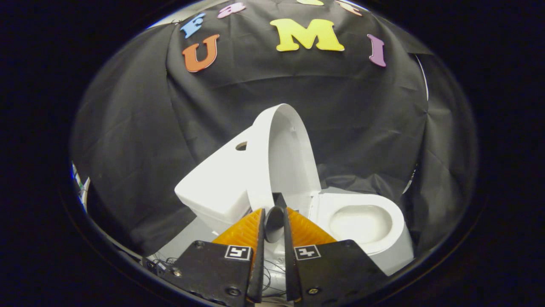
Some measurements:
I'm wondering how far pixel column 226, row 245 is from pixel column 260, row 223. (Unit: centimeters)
Approx. 4.4 centimeters
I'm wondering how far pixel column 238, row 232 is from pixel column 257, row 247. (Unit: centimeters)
Approx. 2.5 centimeters
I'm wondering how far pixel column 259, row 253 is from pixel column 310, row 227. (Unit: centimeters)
Approx. 5.2 centimeters
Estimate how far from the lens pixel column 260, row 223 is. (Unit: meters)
Approx. 0.104 meters
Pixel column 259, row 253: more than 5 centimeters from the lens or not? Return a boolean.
True
